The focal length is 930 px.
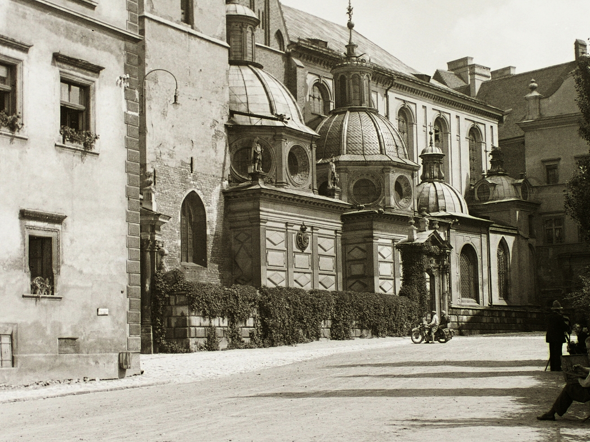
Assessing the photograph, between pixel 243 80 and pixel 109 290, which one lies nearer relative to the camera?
pixel 109 290

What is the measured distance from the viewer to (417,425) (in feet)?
40.4

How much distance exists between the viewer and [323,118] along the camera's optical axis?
55.2 meters

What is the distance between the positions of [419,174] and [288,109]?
19.1 metres

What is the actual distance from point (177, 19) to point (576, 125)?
32.1 m

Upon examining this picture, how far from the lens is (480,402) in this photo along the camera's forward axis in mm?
15245

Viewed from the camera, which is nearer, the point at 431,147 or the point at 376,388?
the point at 376,388

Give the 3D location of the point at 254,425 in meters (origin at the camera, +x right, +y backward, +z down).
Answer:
(-0.55, -12.60, 2.77)

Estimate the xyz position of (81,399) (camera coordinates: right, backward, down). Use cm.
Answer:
(-401, -1779, 337)

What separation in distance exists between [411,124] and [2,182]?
154 feet

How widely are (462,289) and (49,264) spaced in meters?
40.1

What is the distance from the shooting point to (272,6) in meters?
51.5

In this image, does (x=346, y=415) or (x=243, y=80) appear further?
(x=243, y=80)

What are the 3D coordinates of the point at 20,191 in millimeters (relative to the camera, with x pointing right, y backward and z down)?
(-6037, -20992, -641)

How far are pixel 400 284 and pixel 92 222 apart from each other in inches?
1139

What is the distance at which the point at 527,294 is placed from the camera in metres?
63.7

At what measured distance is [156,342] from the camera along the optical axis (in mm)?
32691

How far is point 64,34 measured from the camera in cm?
2257

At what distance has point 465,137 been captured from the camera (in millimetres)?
70405

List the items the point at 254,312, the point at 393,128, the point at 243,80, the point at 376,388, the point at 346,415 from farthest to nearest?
1. the point at 393,128
2. the point at 243,80
3. the point at 254,312
4. the point at 376,388
5. the point at 346,415

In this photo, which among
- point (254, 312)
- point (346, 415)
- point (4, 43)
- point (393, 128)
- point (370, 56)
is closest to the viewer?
point (346, 415)

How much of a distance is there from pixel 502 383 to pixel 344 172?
109 feet

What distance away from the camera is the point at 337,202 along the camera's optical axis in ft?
150
